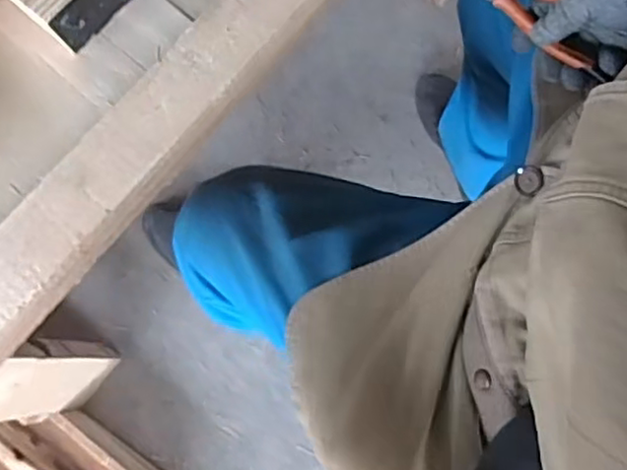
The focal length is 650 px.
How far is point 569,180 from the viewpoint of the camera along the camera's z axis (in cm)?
28.7

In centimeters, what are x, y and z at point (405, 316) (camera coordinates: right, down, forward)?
(6.6, 5.4, 47.2)

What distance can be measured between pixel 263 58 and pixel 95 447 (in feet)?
2.403

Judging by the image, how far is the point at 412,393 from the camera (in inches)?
18.50

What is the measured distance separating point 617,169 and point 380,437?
0.284m

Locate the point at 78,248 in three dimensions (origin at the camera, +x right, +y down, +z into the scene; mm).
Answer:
(-167, 6, 486)

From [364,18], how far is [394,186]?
1.053 ft

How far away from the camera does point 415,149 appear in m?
1.095

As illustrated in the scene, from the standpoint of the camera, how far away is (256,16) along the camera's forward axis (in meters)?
0.499

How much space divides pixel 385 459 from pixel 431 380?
66mm

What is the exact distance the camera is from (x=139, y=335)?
1101 millimetres

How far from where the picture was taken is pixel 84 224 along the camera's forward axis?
0.485 metres

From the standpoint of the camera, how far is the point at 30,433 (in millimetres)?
1020

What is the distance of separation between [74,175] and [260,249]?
16.1 centimetres

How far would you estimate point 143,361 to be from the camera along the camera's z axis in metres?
1.082

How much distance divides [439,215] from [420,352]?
6.10 inches

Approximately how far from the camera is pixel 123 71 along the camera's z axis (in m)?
0.518

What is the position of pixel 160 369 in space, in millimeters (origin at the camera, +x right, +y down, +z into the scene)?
(-234, 198, 1071)
